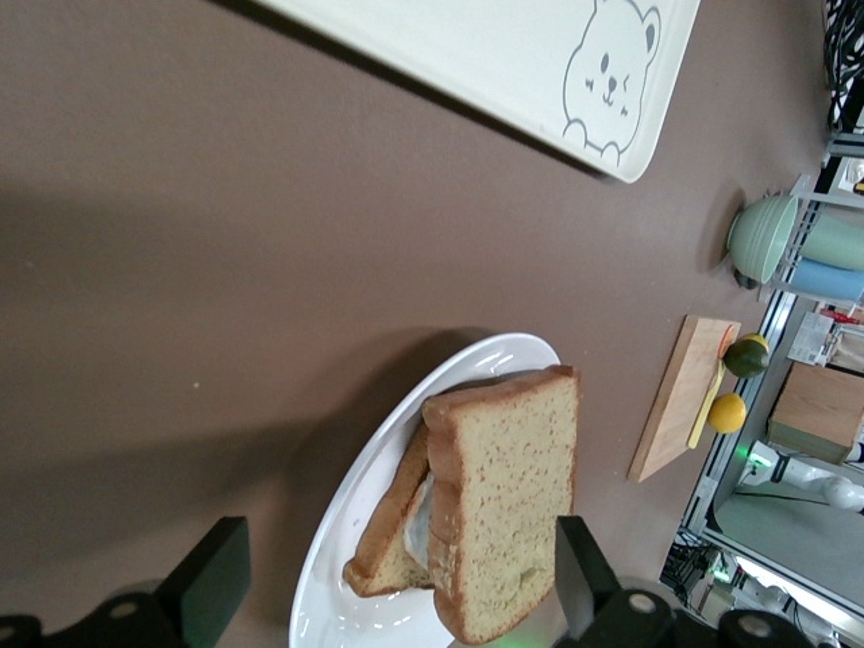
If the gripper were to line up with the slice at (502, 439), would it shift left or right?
Right!
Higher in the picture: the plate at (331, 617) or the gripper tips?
The gripper tips are higher in the picture.
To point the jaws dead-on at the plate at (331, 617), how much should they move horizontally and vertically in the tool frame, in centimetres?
Move the gripper 4.2 cm left and 9.0 cm down.
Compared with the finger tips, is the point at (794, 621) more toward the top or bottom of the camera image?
The point at (794, 621) is nearer the bottom of the camera image than the finger tips.
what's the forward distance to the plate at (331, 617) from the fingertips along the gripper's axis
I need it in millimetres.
Roughly 88 mm.
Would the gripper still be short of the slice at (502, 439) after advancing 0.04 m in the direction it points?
Yep
